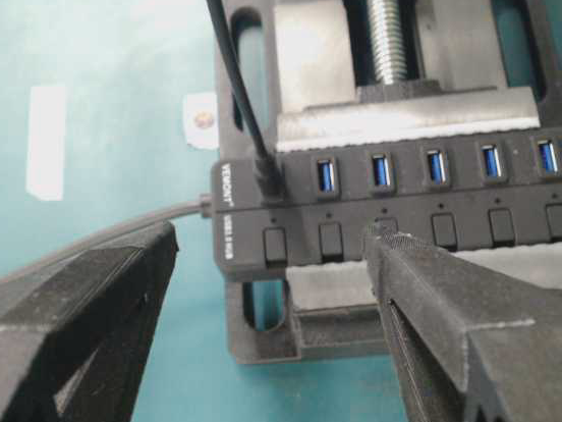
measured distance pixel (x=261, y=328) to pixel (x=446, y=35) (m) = 0.154
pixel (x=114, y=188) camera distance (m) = 0.318
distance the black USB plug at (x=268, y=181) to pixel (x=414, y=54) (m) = 0.116
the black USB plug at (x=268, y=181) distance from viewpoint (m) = 0.237
